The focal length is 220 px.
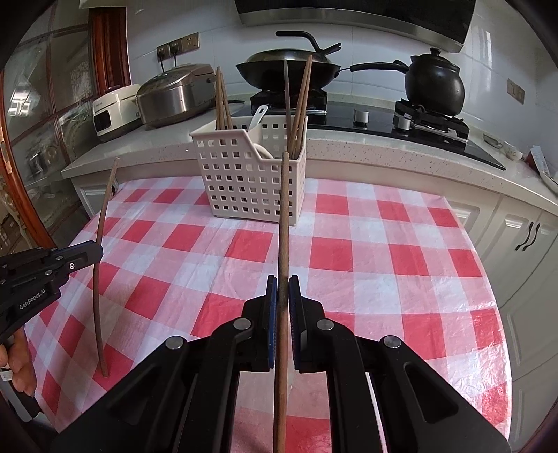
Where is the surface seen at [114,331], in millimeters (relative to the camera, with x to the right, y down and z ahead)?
(-211, 128, 189)

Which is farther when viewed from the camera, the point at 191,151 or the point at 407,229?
the point at 191,151

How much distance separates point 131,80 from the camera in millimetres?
782

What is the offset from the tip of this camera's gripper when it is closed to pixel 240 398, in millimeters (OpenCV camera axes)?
(-37, 117, 20)

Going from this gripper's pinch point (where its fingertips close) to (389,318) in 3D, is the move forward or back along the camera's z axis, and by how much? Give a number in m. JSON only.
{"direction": "forward", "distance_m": 0.072}

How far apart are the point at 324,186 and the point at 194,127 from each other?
402 mm

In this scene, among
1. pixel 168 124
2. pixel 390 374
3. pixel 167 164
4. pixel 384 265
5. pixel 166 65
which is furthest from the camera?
pixel 166 65

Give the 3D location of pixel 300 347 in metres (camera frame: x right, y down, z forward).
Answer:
(0.007, 0.043, 0.070)

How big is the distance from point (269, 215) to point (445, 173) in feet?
1.19

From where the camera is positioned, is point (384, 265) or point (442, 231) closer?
point (384, 265)

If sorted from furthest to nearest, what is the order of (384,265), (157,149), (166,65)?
1. (166,65)
2. (157,149)
3. (384,265)

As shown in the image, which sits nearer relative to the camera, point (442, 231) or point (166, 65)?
point (442, 231)

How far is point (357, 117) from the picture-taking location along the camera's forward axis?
0.41 m

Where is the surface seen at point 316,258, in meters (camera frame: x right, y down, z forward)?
(0.047, 0.036, 0.276)

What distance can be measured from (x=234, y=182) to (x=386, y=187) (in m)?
0.31

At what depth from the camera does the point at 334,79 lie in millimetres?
730

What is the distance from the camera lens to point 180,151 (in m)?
0.41

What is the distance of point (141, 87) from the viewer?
1.727 ft

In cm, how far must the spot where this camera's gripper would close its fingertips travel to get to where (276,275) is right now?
13.0

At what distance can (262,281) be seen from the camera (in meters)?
0.25

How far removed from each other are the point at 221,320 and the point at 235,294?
37mm

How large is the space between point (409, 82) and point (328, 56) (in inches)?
15.21

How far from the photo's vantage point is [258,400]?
0.15 m

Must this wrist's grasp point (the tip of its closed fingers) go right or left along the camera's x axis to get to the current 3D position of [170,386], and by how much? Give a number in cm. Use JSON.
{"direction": "left", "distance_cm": 3.4}

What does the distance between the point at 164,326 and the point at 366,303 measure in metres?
0.23

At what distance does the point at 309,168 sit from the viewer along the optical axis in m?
0.41

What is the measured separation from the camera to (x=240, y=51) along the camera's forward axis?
69.0 cm
